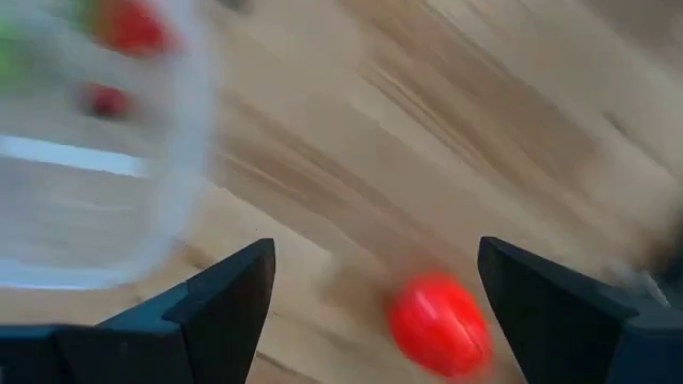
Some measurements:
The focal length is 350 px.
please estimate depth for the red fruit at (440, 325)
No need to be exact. 0.21 meters
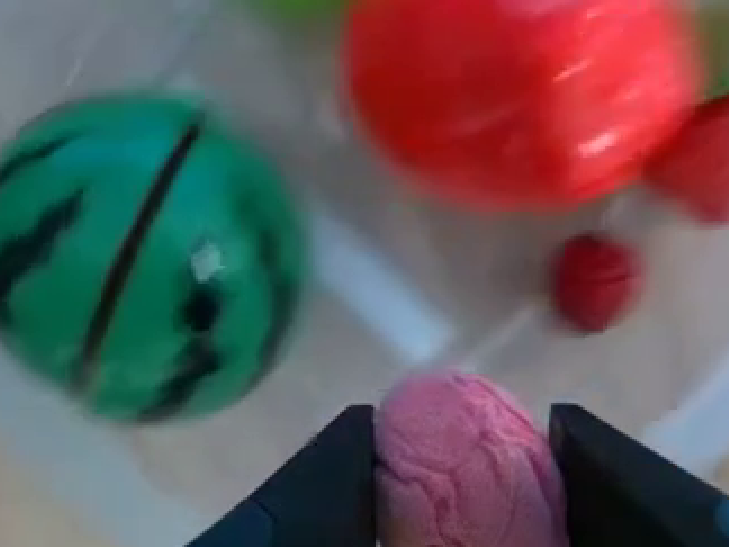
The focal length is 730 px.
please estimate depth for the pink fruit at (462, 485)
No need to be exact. 0.09 meters
